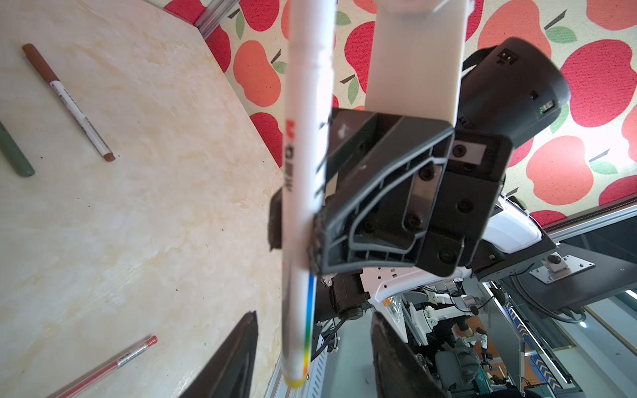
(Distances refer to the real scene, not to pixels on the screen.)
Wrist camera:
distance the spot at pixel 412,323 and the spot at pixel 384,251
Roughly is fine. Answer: about 139 cm
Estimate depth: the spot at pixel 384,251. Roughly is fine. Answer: about 9 cm
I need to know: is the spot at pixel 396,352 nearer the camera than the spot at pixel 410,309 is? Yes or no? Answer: yes
